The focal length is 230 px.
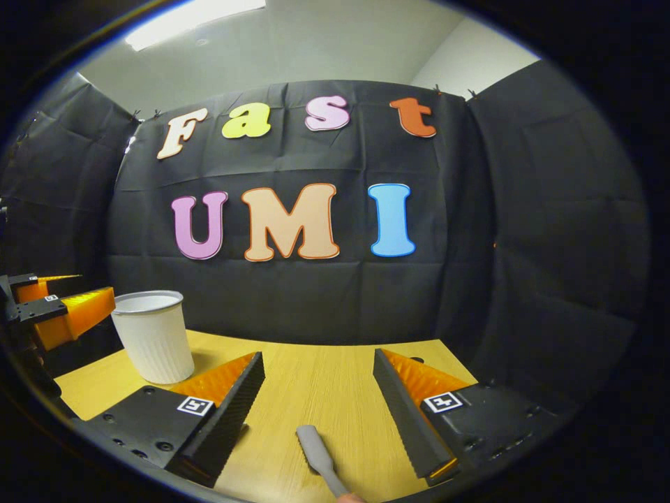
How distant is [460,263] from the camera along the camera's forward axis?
67.4 cm

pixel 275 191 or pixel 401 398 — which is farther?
pixel 275 191

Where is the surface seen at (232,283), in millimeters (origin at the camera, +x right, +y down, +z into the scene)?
(-334, 120, 669)

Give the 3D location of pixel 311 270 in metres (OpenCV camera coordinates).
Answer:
(-0.070, 0.066, 0.671)

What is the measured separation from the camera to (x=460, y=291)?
0.678 m

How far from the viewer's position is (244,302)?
2.199 ft

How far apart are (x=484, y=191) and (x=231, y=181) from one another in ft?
2.935

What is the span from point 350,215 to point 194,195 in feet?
1.815

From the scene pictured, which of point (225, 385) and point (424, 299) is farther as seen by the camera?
point (424, 299)

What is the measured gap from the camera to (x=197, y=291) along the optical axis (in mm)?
668

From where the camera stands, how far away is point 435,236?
2.206 feet

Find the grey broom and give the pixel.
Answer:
(318, 457)

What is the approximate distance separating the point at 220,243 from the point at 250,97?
2.254 ft

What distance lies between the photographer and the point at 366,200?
669 mm

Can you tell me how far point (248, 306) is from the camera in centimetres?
67.1

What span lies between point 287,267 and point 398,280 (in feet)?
1.134

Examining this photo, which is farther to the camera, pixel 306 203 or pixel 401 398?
pixel 306 203

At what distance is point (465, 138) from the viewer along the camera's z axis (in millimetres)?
650
